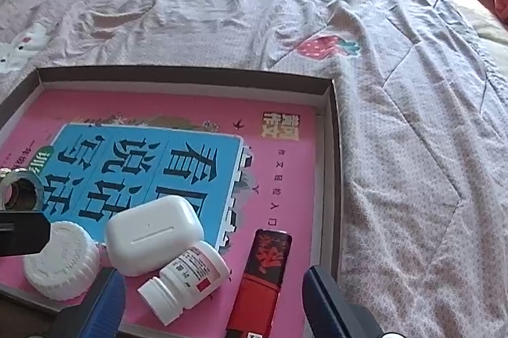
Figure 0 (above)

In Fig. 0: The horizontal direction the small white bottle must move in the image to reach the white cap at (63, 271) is left.
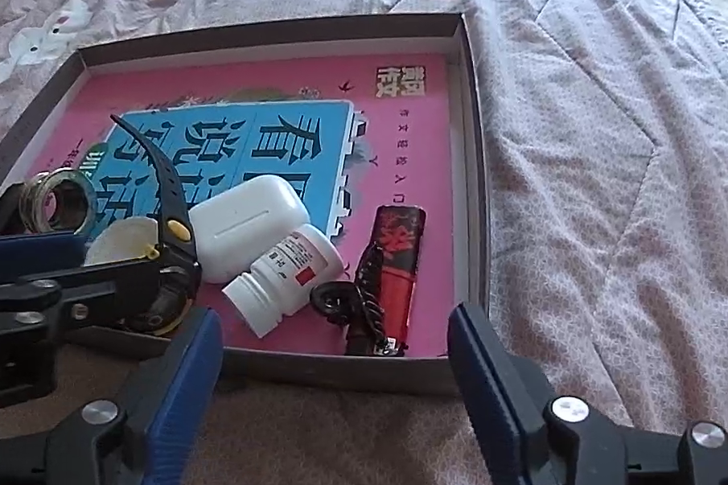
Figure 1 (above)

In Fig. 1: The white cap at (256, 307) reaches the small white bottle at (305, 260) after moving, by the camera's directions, 1.8 centimetres to the right, 1.7 centimetres up and 0.9 centimetres forward.
